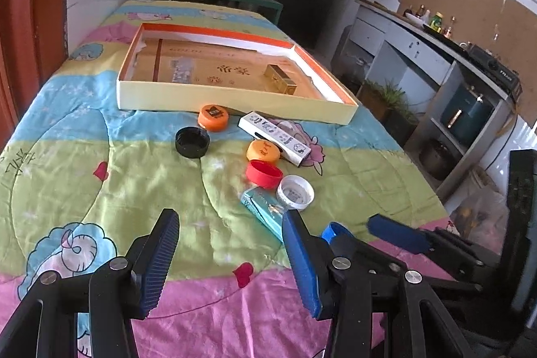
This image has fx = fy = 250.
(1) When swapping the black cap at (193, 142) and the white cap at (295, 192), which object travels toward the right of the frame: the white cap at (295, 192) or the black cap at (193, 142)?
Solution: the black cap
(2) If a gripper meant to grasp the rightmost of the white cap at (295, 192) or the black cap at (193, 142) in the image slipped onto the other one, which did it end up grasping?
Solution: the black cap
